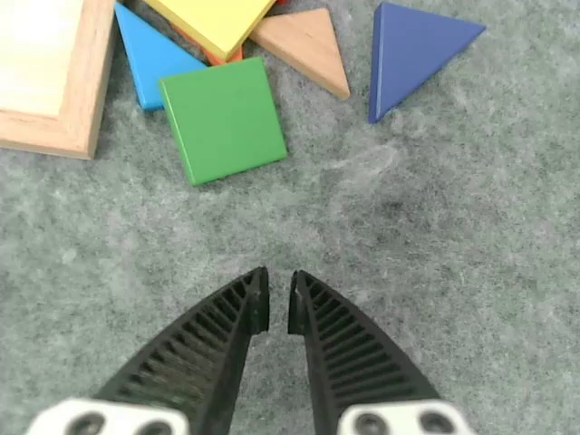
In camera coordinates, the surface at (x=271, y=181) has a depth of 15.1 cm.
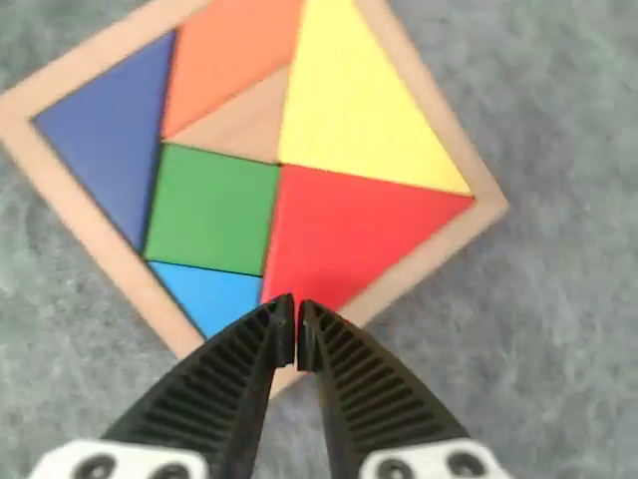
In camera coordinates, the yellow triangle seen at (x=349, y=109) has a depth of 15.1 cm.
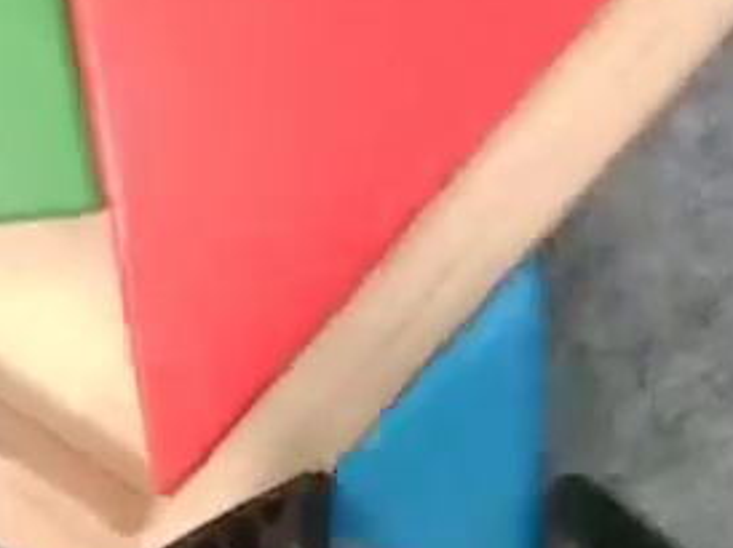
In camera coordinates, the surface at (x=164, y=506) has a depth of 11.7 cm.
